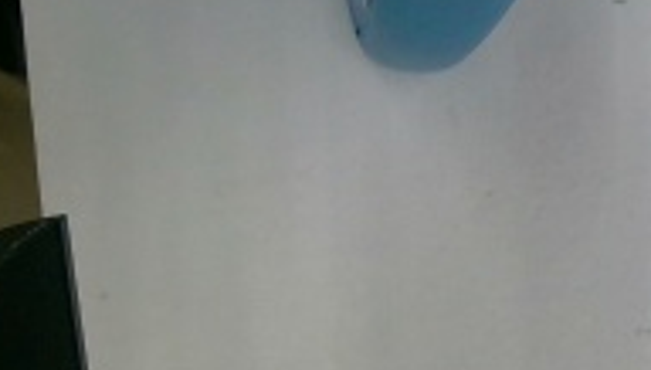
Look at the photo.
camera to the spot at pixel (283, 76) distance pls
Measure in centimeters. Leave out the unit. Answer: 27.9
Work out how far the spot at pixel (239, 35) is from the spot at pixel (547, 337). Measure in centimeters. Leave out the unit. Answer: 16.3
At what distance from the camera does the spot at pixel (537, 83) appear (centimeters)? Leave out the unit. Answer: 27.8
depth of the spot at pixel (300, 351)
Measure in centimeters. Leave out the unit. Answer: 27.8
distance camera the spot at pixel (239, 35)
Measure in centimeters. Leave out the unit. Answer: 27.9
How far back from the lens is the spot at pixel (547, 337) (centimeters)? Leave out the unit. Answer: 27.8
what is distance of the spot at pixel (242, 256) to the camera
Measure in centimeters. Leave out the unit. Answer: 27.8
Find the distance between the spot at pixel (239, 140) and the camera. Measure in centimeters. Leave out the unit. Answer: 27.9
